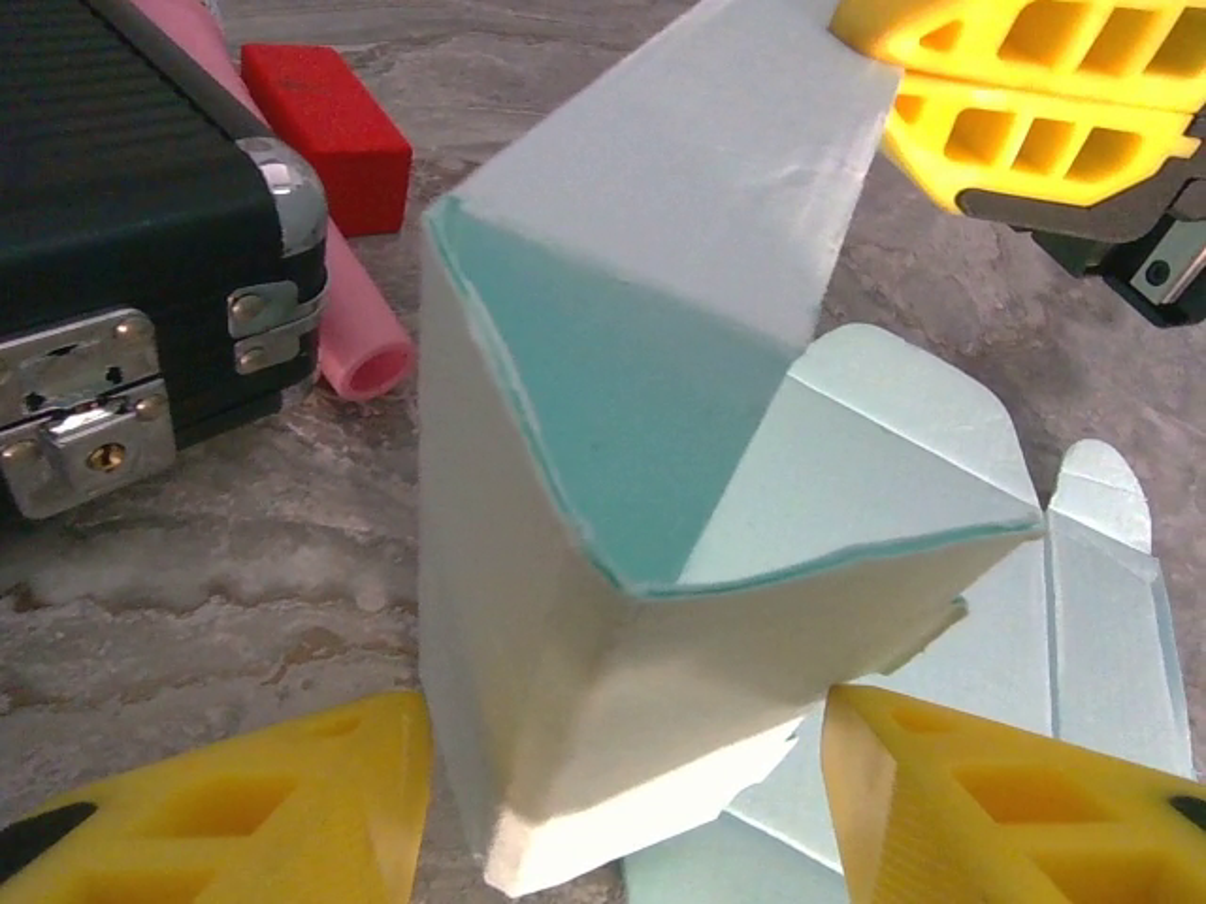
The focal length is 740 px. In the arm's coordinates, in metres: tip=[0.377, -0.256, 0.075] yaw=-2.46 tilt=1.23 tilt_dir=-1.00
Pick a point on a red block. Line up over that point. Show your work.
Red block: pixel (330, 132)
Spot straight below the gripper: (528, 856)
Gap right in the image ≈ -0.079 m
Gap up in the image ≈ 0.169 m
Image right, in the arm's axes = (cos(yaw), sin(yaw)) = (cos(-2.46), sin(-2.46)) = (-0.777, -0.630)
Image up, in the arm's axes = (-sin(yaw), cos(yaw)) = (0.630, -0.777)
Move = gap right × image right + gap up × image up = -0.079 × (-0.777, -0.630) + 0.169 × (0.630, -0.777) = (0.168, -0.082) m
Target = tip + move = (0.377, -0.256) + (0.168, -0.082) = (0.545, -0.338) m
Length of the move = √(0.168² + (-0.082)²) = 0.187 m
Lined up before moving (within 0.02 m)? 0.187 ≥ 0.02, so no
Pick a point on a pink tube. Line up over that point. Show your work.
Pink tube: pixel (349, 311)
Spot straight below the gripper: (528, 856)
Gap right in the image ≈ -0.058 m
Gap up in the image ≈ 0.106 m
Image right, in the arm's axes = (cos(yaw), sin(yaw)) = (cos(-2.46), sin(-2.46)) = (-0.777, -0.630)
Image up, in the arm's axes = (-sin(yaw), cos(yaw)) = (0.630, -0.777)
Move = gap right × image right + gap up × image up = -0.058 × (-0.777, -0.630) + 0.106 × (0.630, -0.777) = (0.112, -0.046) m
Target = tip + move = (0.377, -0.256) + (0.112, -0.046) = (0.489, -0.302) m
Length of the move = √(0.112² + (-0.046)²) = 0.121 m
Lined up before moving (within 0.02 m)? 0.121 ≥ 0.02, so no
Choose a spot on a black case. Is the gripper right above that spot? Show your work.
Black case: pixel (112, 206)
Spot straight below the gripper: (528, 856)
Gap right in the image ≈ -0.087 m
Gap up in the image ≈ 0.066 m
Image right, in the arm's axes = (cos(yaw), sin(yaw)) = (cos(-2.46), sin(-2.46)) = (-0.777, -0.630)
Image up, in the arm's axes = (-sin(yaw), cos(yaw)) = (0.630, -0.777)
Move = gap right × image right + gap up × image up = -0.087 × (-0.777, -0.630) + 0.066 × (0.630, -0.777) = (0.109, 0.004) m
Target = tip + move = (0.377, -0.256) + (0.109, 0.004) = (0.486, -0.252) m
Length of the move = √(0.109² + 0.004²) = 0.109 m
Lined up (within 0.02 m)? 0.109 ≥ 0.02, so no
